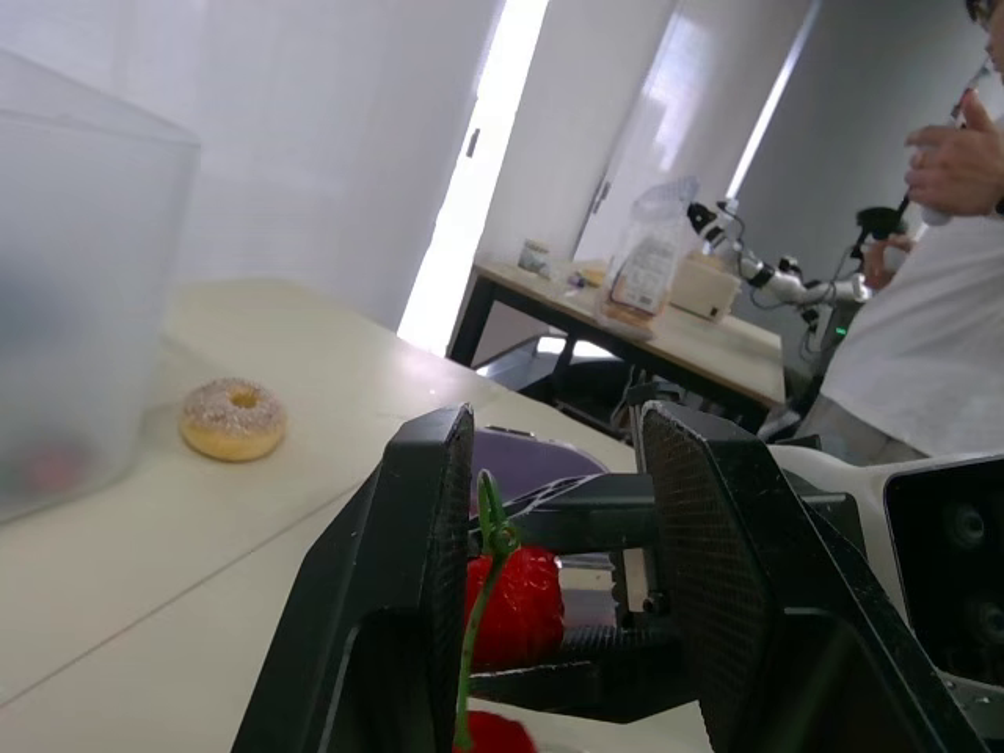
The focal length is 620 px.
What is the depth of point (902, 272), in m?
0.972
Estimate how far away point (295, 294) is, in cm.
84.2
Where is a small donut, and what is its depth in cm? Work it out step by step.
Position in the image: (231, 422)
Edge pixels: (183, 410), (284, 430)
Apparent size = √((284 − 183)² + (430 − 410)²) = 103 px
Physical size ≈ 7.4 cm
Distance = focal length × physical size / apparent size = 620 × 7.4 / 103 = 44.5 cm
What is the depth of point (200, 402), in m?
0.460
